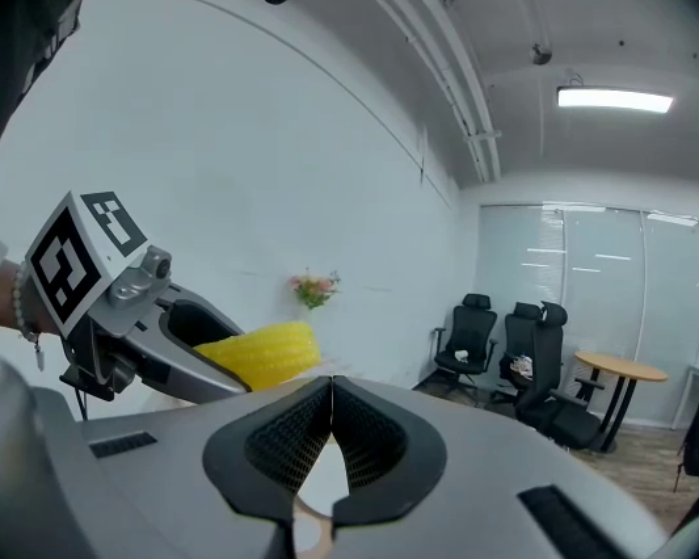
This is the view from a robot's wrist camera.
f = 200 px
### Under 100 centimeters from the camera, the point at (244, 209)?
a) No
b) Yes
b)

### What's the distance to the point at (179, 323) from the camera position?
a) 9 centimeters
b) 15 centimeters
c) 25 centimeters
b)

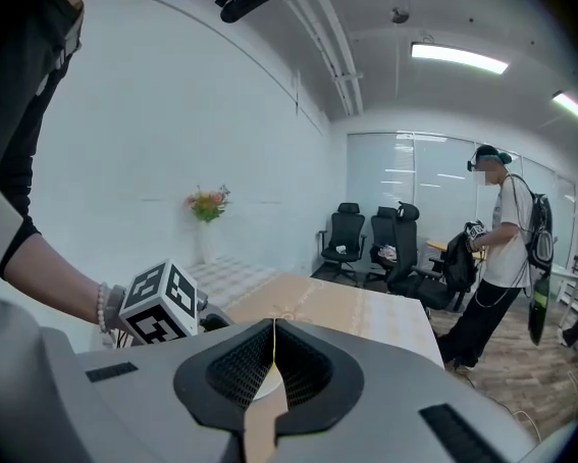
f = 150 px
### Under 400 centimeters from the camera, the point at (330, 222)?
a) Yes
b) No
a)

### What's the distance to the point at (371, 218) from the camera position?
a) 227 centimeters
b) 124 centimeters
a)

